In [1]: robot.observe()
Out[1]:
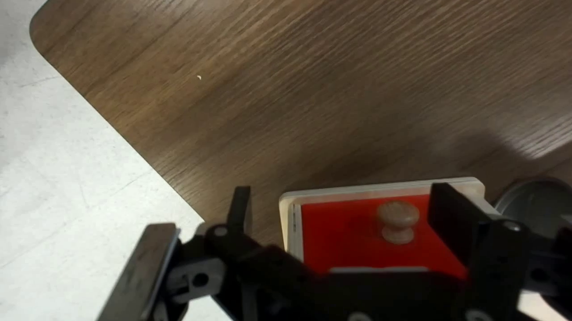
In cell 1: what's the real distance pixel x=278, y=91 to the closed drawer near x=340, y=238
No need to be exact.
0.11 m
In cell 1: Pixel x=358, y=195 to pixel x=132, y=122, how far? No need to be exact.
0.17 m
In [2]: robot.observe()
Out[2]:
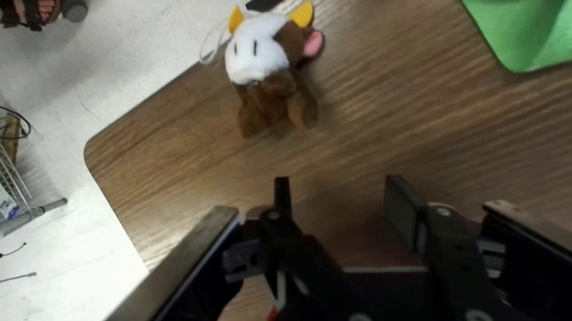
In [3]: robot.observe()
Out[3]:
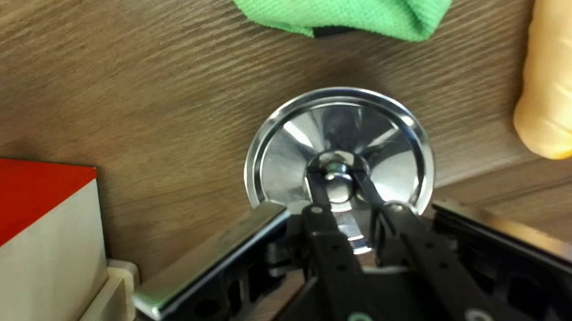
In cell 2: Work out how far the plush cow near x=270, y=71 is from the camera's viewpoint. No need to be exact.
0.16 m
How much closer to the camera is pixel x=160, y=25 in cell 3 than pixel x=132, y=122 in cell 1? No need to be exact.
0.07 m
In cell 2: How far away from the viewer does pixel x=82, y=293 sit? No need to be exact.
1.36 m
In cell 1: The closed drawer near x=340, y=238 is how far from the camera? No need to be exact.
0.19 m
